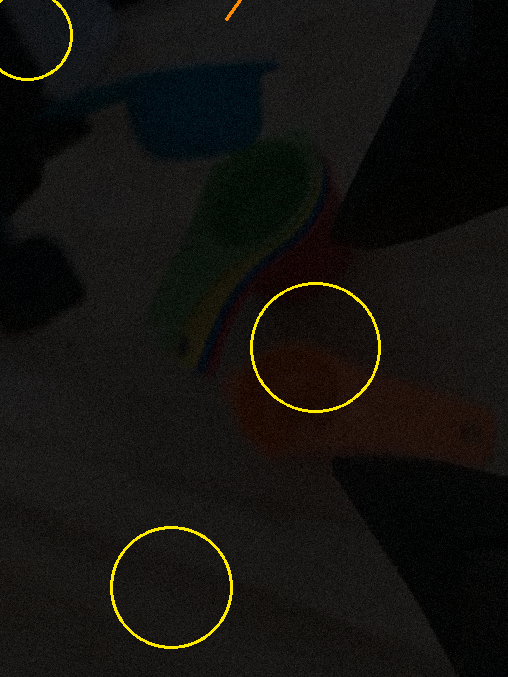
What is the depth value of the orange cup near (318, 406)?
About 11.0 in.

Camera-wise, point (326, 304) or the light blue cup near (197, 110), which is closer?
The light blue cup near (197, 110).

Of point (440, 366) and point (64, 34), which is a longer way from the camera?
Point (64, 34).

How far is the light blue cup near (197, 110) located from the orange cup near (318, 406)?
About 6.0 in.

